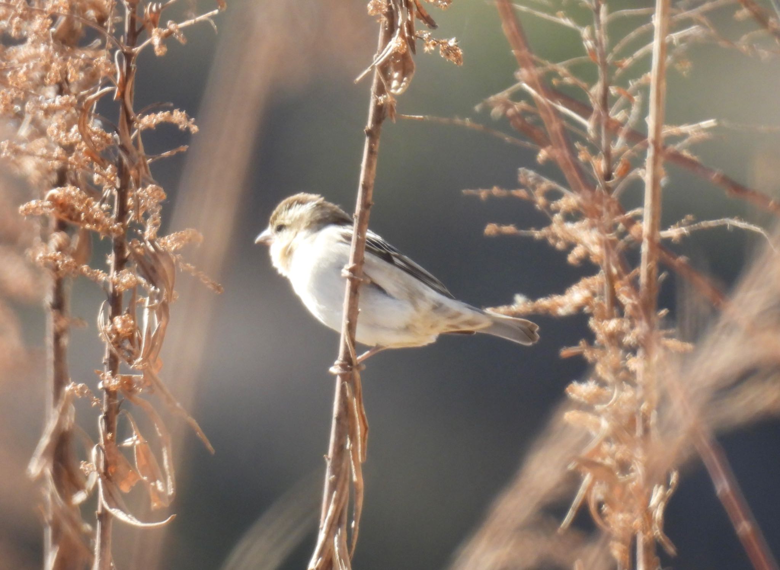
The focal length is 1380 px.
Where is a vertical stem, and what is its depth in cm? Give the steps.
Position in the image: (112, 287)
Opposite edges: (101, 568), (132, 2)
Size in the image = sqrt((132 - 101)^2 + (568 - 2)^2) = 567 px
True size: about 24.7 cm
Depth = focal length * true size / size in the image = 1380 * 24.7 / 567 = 60.1 cm
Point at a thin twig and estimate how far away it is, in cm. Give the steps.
Position in the image: (473, 127)
Opposite edges: (395, 116), (537, 147)
Size in the image = sqrt((537 - 395)^2 + (147 - 116)^2) = 145 px
True size: about 6.2 cm
Depth = focal length * true size / size in the image = 1380 * 6.2 / 145 = 59.0 cm
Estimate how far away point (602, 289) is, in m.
0.65
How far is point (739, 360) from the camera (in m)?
0.54
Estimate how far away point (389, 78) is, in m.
0.61
